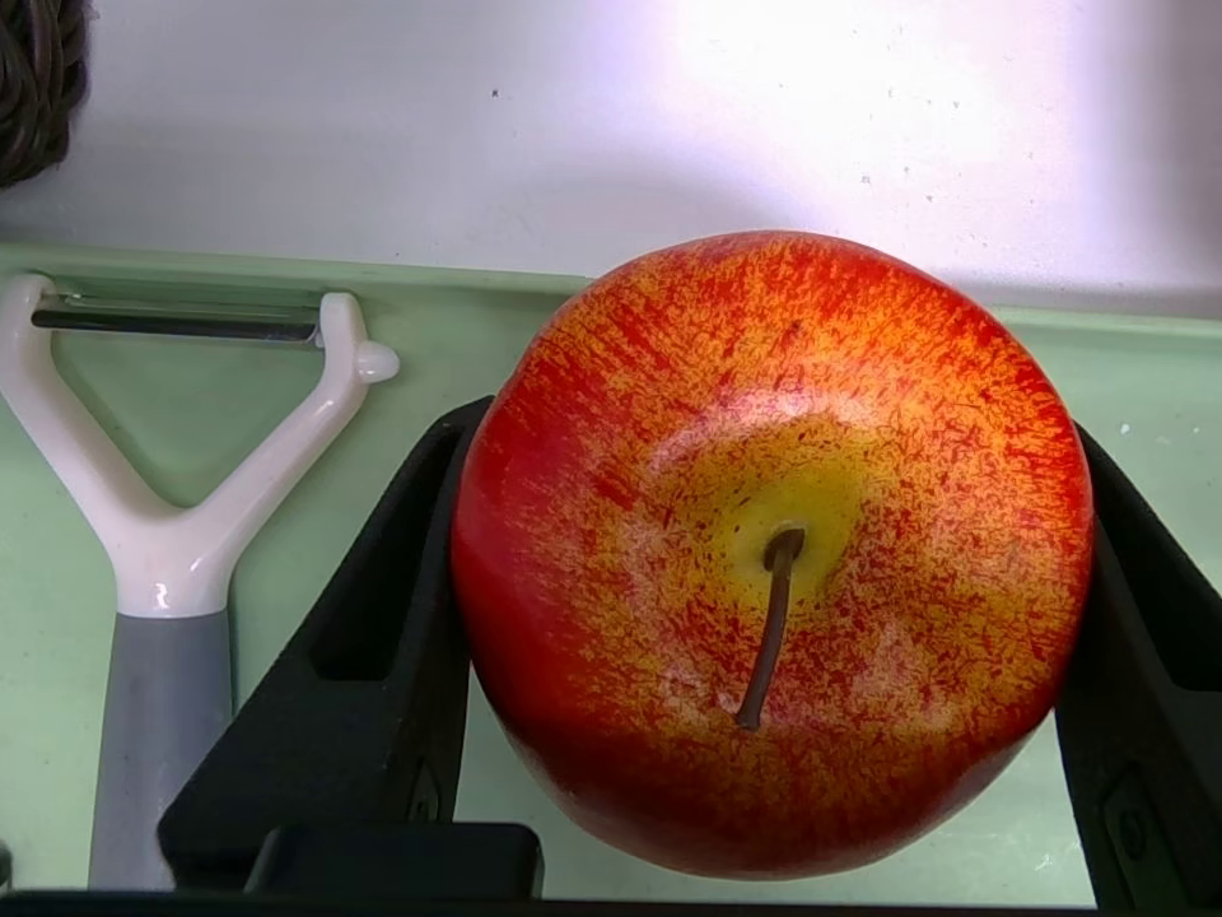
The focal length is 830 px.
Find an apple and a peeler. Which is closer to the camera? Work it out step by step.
Apple: pixel (770, 547), depth: about 8.6 cm
Peeler: pixel (169, 508), depth: about 15.5 cm
Compare the depths: 8.6 < 15.5
Closer: apple
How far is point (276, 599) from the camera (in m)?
0.164
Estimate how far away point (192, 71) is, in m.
0.168
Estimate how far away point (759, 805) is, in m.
0.086
